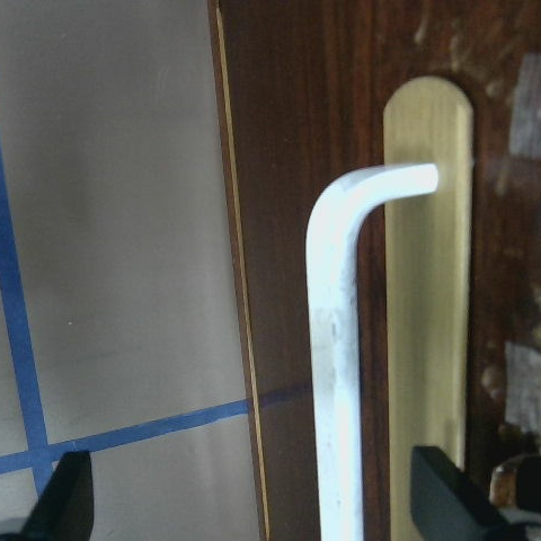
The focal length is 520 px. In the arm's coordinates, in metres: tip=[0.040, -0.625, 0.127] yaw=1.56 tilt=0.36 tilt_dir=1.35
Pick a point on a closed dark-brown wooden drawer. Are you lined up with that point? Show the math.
Closed dark-brown wooden drawer: pixel (294, 135)
Spot straight below the gripper: (146, 336)
Gap right in the picture ≈ 0.044 m
Gap up in the picture ≈ 0.100 m
Picture right, in the arm's axes = (cos(yaw), sin(yaw)) = (cos(1.56), sin(1.56)) = (0.011, 1.000)
Picture up, in the arm's axes = (-sin(yaw), cos(yaw)) = (-1.000, 0.011)
Move = gap right × picture right + gap up × picture up = 0.044 × (0.011, 1.000) + 0.100 × (-1.000, 0.011) = (-0.100, 0.045) m
New position = tip + move = (0.040, -0.625) + (-0.100, 0.045) = (-0.060, -0.580) m
Length of the move = √((-0.100)² + 0.045²) = 0.110 m
Lined up (within 0.02 m)? 0.110 ≥ 0.02, so no
